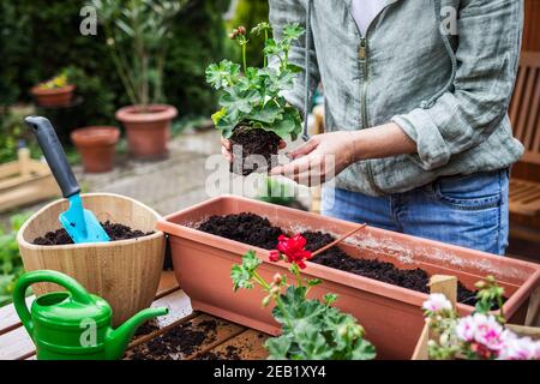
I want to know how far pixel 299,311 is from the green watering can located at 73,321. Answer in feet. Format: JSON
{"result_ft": 1.2}

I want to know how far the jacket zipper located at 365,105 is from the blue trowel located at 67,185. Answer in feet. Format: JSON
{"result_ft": 2.1}

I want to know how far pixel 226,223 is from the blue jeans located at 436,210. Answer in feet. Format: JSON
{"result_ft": 1.5}

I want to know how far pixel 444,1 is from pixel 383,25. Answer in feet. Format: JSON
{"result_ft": 0.5}

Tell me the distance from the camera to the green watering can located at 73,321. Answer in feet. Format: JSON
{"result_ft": 5.8}

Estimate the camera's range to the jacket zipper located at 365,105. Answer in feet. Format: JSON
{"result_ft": 7.2}

